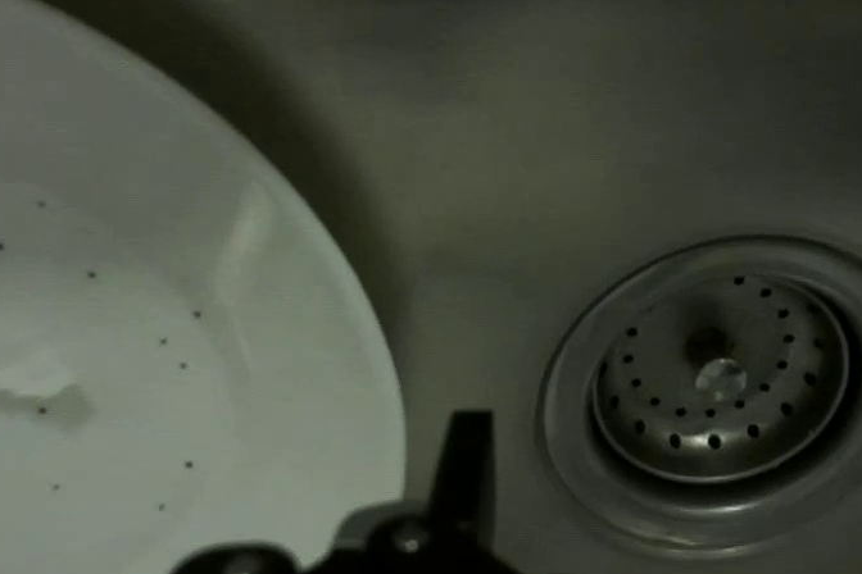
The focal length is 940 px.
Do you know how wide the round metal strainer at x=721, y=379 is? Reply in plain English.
The width across the round metal strainer at x=721, y=379 works out to 3.0 inches.
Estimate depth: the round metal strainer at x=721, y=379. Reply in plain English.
The camera sees the round metal strainer at x=721, y=379 at a depth of 11.1 inches.
